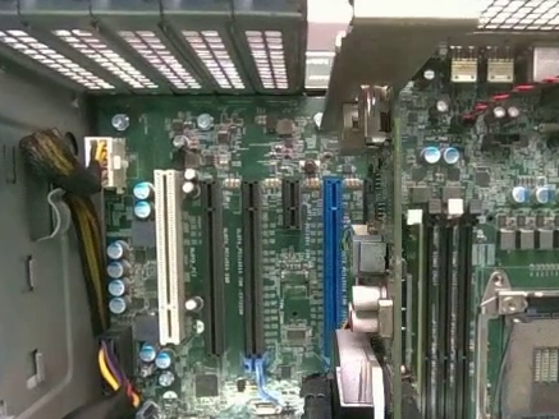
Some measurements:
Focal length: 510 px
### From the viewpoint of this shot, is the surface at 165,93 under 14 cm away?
no

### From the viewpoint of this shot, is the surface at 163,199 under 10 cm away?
no

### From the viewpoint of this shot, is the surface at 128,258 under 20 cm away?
no

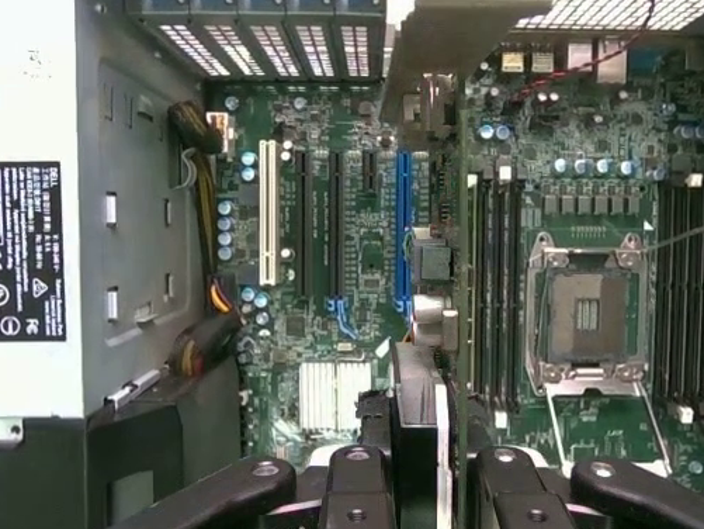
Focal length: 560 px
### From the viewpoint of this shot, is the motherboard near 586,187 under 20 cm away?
no

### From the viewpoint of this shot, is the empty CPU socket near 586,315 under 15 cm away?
no

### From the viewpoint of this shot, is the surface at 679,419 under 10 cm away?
no

